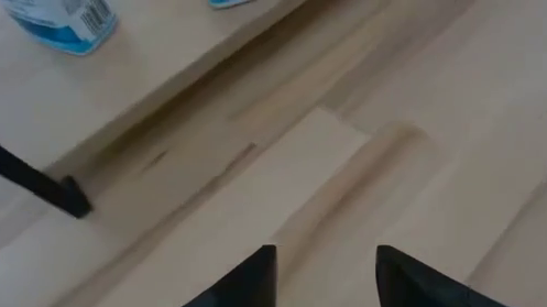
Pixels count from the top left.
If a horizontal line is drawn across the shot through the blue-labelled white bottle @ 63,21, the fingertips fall below it.
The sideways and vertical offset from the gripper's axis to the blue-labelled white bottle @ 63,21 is 13.4 cm to the left and 8.1 cm up.
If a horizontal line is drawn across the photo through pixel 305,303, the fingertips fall above it.
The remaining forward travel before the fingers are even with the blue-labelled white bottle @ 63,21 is 10.9 cm.
